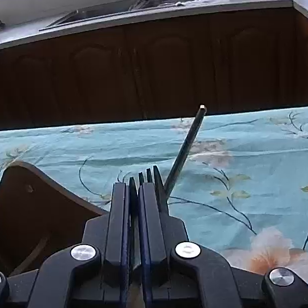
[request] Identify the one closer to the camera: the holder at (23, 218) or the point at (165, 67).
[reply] holder at (23, 218)
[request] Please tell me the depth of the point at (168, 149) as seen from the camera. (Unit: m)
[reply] 0.46
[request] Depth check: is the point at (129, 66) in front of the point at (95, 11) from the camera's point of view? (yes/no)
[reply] yes
